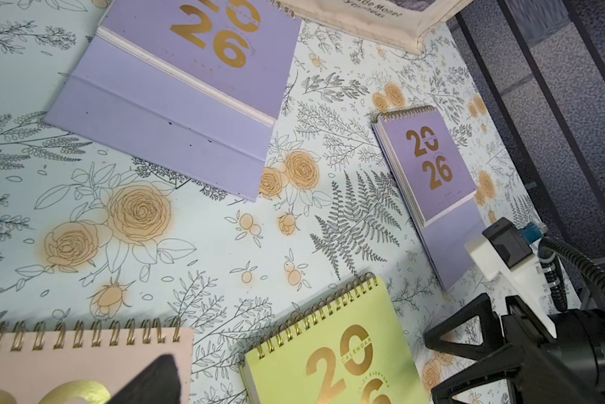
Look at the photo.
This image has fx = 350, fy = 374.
Where does the yellow-green calendar located at (x=338, y=397) sit laterally compared with the fingertips?
Left 0.8 centimeters
Need the vertical delta between the gripper's pointing axis and the yellow-green calendar located at (x=338, y=397) in gripper coordinates.
Down 19.0 centimeters
Let me know the depth of the yellow-green calendar located at (x=338, y=397).
27.9 centimeters
